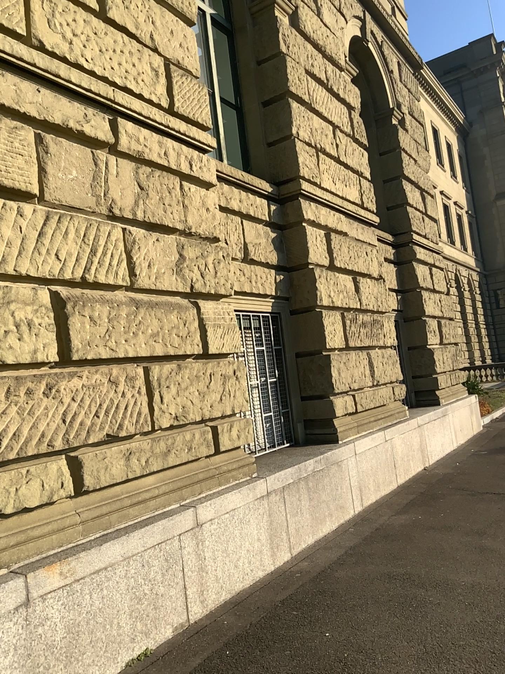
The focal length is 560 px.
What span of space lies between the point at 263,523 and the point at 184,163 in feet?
10.0

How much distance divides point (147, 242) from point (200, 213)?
0.87m

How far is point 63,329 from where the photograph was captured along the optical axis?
3.36 m

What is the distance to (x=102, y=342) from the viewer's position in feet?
11.8

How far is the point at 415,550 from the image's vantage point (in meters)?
4.39

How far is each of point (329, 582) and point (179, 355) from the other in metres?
1.97

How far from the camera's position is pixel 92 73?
12.8 feet

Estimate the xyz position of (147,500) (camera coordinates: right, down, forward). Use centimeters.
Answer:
(-69, 113, 372)

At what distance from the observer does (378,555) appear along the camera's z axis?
4.39 metres

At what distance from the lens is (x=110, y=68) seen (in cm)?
407

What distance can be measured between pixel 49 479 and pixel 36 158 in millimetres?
1916

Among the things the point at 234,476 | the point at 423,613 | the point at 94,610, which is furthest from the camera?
the point at 234,476

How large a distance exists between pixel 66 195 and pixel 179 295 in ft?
3.73

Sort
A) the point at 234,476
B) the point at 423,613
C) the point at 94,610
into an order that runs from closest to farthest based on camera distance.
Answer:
the point at 94,610 < the point at 423,613 < the point at 234,476

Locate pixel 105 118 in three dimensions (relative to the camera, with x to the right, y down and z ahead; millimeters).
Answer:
(-1040, -1502, 3984)

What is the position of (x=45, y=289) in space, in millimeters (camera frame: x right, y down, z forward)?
(-1219, -236, 3301)

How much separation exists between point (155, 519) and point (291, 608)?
109 cm

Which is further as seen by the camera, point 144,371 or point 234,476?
point 234,476

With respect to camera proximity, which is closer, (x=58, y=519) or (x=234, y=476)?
(x=58, y=519)

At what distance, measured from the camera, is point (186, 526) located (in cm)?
376

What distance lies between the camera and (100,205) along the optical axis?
3822mm

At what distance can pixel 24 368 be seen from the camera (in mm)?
3100

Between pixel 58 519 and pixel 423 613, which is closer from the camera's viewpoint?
pixel 58 519
